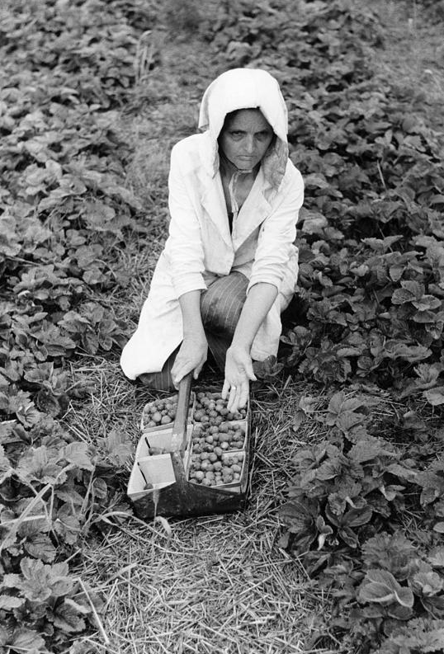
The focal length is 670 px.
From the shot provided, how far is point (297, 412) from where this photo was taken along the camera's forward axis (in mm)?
2629

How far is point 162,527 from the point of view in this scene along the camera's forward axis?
7.63ft

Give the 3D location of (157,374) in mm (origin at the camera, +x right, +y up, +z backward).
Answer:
(-266, -193, -2764)

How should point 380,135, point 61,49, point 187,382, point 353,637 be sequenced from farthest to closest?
point 61,49 > point 380,135 > point 187,382 > point 353,637

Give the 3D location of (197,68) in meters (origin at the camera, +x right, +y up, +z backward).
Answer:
(-0.18, 1.94, -5.04)

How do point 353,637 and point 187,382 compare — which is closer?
point 353,637

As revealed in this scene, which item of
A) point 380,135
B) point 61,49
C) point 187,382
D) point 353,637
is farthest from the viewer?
point 61,49

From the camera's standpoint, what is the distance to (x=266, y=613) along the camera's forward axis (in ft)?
6.77

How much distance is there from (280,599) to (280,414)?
787 millimetres

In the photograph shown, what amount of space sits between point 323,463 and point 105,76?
351 centimetres

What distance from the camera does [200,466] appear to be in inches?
92.3

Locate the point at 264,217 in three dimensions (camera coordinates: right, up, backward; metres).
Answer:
(0.16, 0.43, -2.60)

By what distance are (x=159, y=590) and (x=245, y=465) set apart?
49 centimetres

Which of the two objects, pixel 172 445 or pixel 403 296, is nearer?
pixel 172 445

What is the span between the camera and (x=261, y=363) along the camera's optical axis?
2735 mm

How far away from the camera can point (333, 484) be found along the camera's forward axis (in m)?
2.19

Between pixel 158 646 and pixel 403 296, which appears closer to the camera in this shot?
pixel 158 646

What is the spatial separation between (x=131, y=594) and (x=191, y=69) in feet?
13.2

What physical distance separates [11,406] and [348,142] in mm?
2397

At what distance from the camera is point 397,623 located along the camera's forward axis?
1.87m

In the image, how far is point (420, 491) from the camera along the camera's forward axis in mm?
2294

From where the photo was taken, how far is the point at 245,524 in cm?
233

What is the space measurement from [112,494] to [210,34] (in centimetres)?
425
